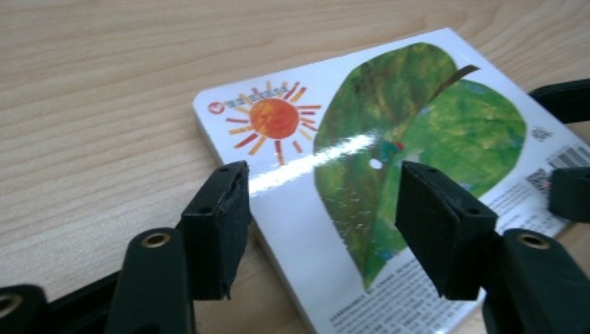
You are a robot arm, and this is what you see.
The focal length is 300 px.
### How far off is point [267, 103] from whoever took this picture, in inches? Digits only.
5.3

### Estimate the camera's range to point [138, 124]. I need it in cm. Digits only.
13.3

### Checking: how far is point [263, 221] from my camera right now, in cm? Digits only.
9.9

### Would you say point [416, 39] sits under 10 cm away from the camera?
Nope

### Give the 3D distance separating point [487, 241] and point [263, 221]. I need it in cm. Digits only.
6.2

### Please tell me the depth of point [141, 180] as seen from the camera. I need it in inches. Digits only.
4.7

